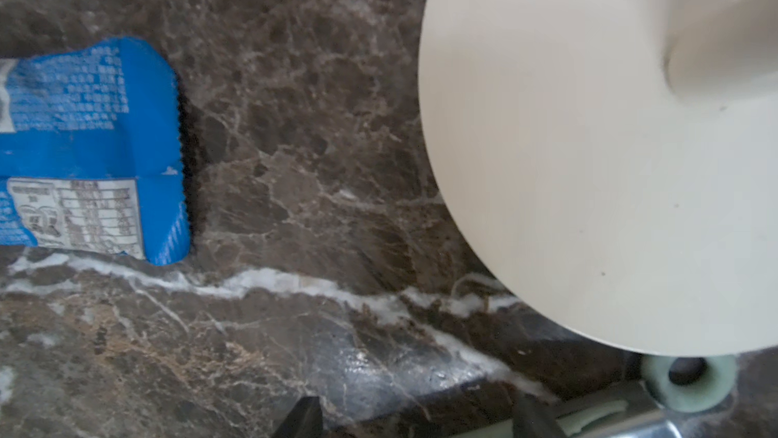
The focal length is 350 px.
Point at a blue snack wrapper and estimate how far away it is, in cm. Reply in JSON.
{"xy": [52, 154], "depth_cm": 10.2}
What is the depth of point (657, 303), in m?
0.097
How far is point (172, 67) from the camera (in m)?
0.107
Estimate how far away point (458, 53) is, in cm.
9.2
